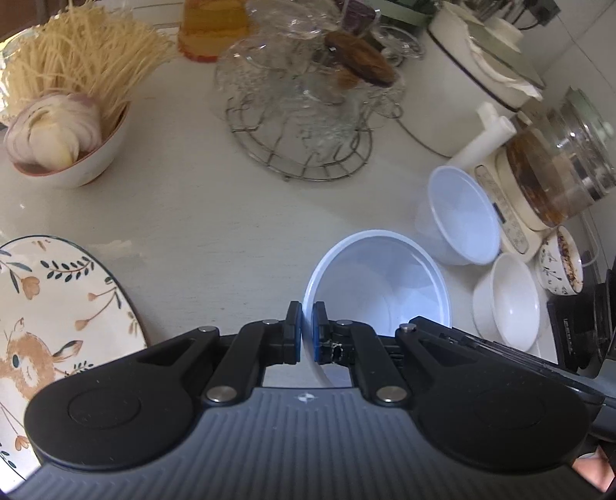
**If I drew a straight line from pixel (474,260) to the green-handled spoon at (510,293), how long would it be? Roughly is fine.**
no green-handled spoon in this image

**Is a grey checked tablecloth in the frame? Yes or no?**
no

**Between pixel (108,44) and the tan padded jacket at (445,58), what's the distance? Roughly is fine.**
not in view

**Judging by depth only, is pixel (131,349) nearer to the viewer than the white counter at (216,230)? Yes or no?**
yes

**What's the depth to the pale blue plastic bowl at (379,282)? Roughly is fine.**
8 inches

